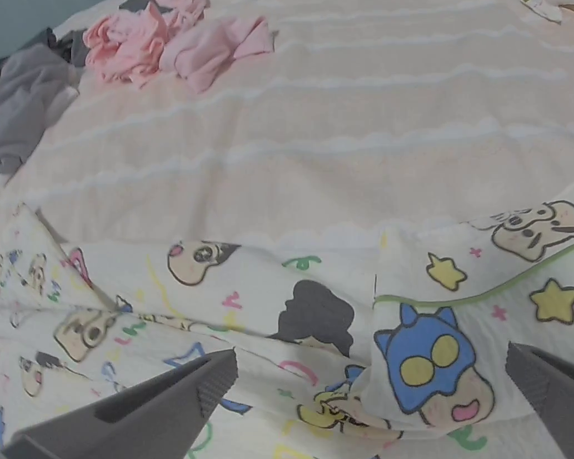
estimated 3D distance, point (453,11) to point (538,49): 4.6 inches
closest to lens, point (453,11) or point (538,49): Point (538,49)
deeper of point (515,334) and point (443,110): Point (443,110)
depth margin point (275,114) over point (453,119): 2.0 inches
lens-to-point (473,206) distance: 5.8 inches
